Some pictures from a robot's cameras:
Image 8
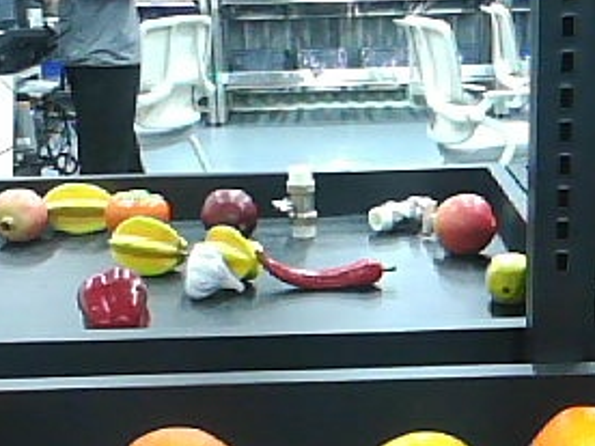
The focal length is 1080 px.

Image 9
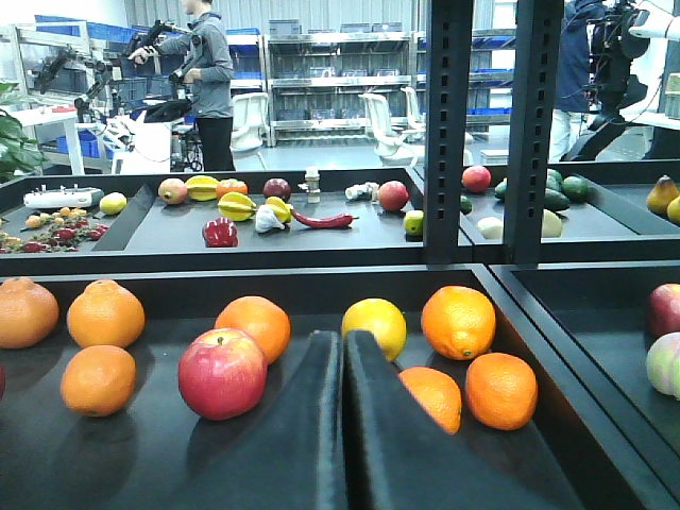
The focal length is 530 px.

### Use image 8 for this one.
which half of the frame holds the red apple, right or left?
right

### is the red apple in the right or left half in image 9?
left

